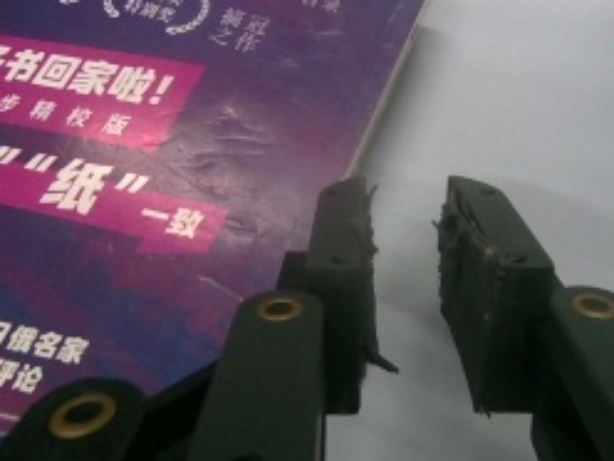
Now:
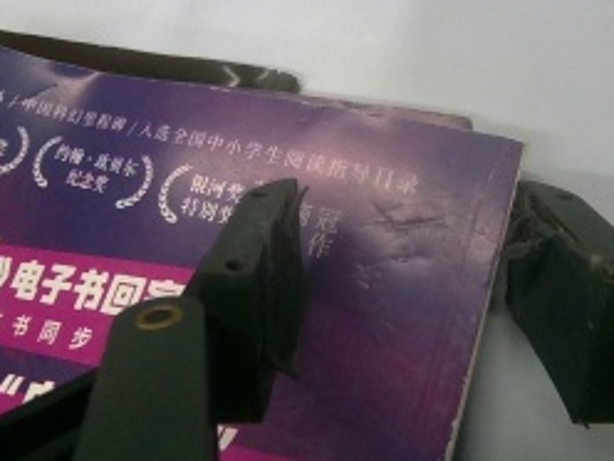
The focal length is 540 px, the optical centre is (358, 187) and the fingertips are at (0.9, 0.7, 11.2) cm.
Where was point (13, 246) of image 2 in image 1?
out of view
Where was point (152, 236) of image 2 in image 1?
[92, 27]
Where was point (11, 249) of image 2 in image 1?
out of view
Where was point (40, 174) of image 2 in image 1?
out of view
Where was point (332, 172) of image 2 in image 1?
out of view
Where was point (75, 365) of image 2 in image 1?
out of view
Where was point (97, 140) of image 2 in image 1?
out of view
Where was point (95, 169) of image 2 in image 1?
out of view
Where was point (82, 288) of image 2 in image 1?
[15, 64]
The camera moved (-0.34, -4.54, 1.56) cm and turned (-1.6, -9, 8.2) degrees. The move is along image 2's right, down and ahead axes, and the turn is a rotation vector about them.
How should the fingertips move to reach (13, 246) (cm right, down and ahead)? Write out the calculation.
In image 1: out of view, so can't triangulate
Depth by eye ≈ 13.5 cm
Right of the camera = (x − centre x) × depth ÷ focal length = (13 − 358) × 13.5 ÷ 540 = -8.6 cm
Down from the camera = (y − centre y) × depth ÷ focal length = (246 − 187) × 13.5 ÷ 540 = 1.5 cm
From the fingertips = (right, down, depth) − fingertips = (-8.6, 1.5, 13.5) − (0.9, 0.7, 11.2) = (-9.5, 0.8, 2.3) cm
Is that point where the fingertips would close? no
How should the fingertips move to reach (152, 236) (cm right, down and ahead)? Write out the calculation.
In image 1: (92, 27)
Lens distortion: small
With the camera's turn undone = (92, 27) rotated by (1.6, 9, -8.2) degrees = (169, 53)
Parallax in y = 53 − 236 = -183 px
Pixels from centre = 53 − 187 = -134 px
Depth = (focal length × move down − pixels from centre × move ahead) ÷ parallax = (540 × (-4.54) − (-134) × 1.56) ÷ (-183) = (-2451.6 − (-209.04)) ÷ (-183) = -2242.56 ÷ (-183) = 12.3 cm
Right of the camera = (x − centre x) × depth ÷ focal length = (152 − 358) × 12.3 ÷ 540 = -4.7 cm
Down from the camera = (y − centre y) × depth ÷ focal length = (236 − 187) × 12.3 ÷ 540 = 1.1 cm
From the fingertips = (right, down, depth) − fingertips = (-4.7, 1.1, 12.3) − (0.9, 0.7, 11.2) = (-5.6, 0.4, 1.1) cm
Is that point where the fingertips would close? no
